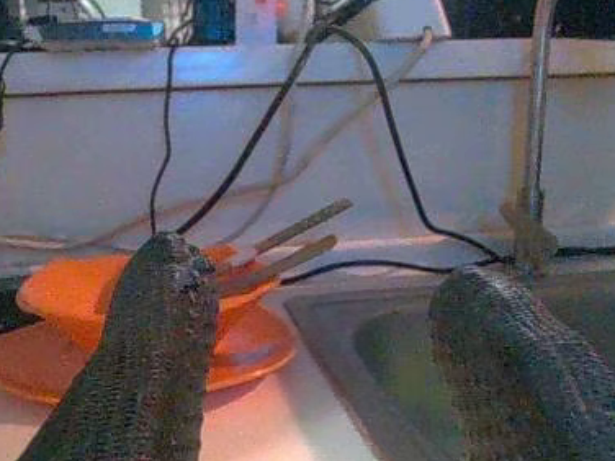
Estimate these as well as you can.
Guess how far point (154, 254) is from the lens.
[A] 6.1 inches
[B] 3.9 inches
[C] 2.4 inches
B
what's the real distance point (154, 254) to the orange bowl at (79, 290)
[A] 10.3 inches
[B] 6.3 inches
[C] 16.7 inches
C
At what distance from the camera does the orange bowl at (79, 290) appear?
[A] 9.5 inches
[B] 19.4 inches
B
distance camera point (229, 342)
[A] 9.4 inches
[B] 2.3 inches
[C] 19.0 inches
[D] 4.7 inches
C
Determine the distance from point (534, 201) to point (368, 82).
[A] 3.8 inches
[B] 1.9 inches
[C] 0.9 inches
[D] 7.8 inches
D
